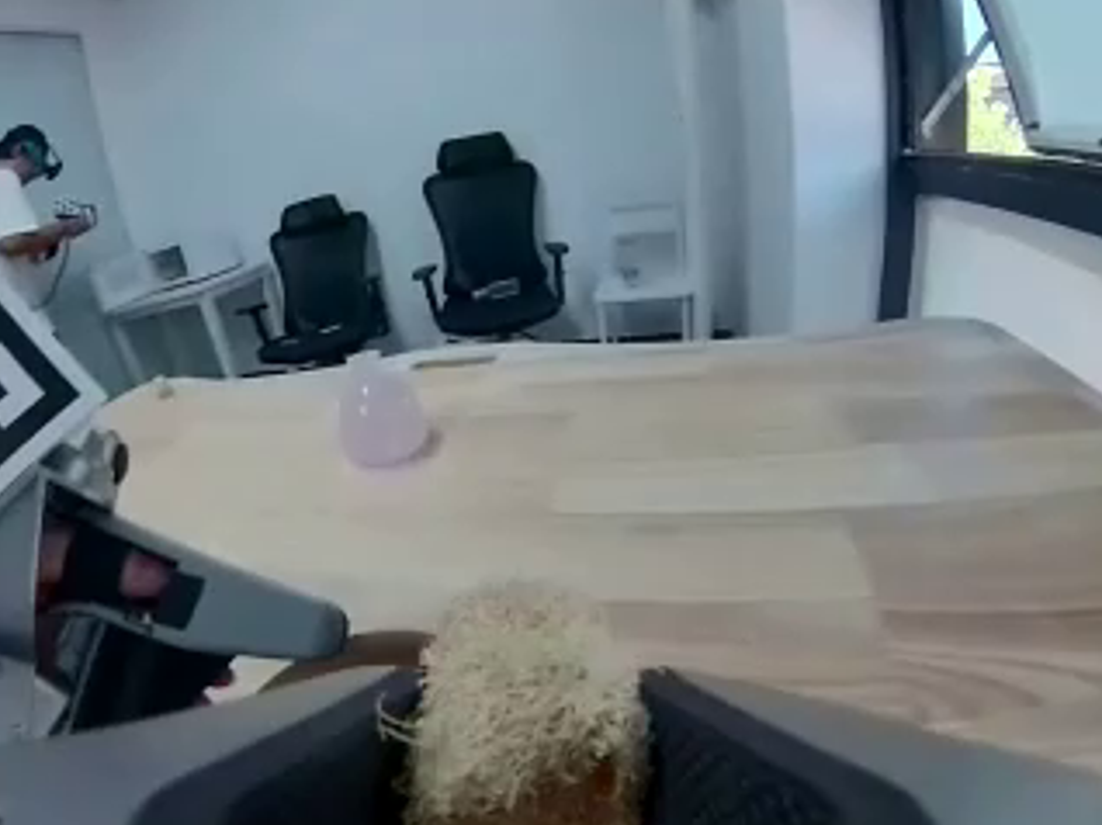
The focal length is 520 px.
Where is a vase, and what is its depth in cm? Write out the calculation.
Pixel: (379, 417)
Edges: (337, 432), (416, 396)
Apparent size = sqrt((416 - 337)^2 + (432 - 396)^2) = 87 px
Real size ≈ 7.8 cm
Distance = focal length * real size / apparent size = 520 * 7.8 / 87 = 46.6 cm
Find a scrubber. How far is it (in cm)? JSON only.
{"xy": [518, 753], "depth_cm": 7.8}
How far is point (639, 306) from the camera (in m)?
2.25
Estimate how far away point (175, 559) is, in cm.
15.4
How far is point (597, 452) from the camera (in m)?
0.41
